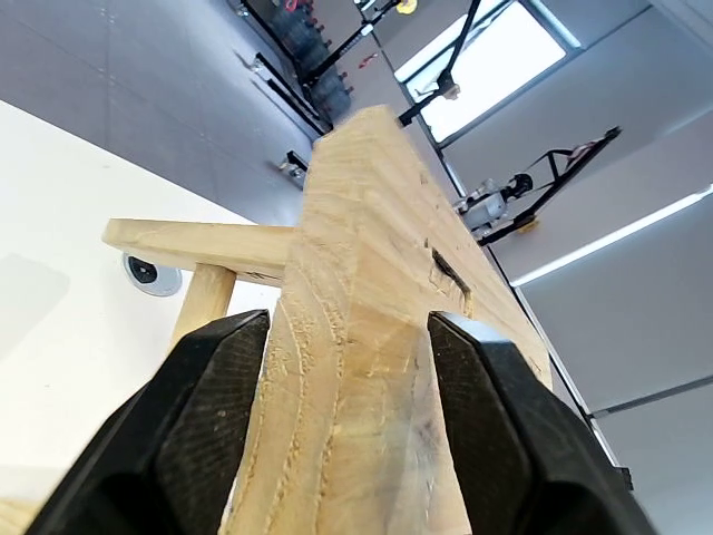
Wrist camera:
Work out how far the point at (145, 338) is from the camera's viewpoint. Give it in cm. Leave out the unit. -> 29.9
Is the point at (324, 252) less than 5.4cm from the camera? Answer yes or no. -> No
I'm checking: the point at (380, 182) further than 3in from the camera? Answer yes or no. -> Yes
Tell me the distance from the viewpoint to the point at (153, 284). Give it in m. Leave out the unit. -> 0.329
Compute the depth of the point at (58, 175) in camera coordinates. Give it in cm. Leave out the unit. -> 30.0
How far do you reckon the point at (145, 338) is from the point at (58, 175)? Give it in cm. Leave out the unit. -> 16.5
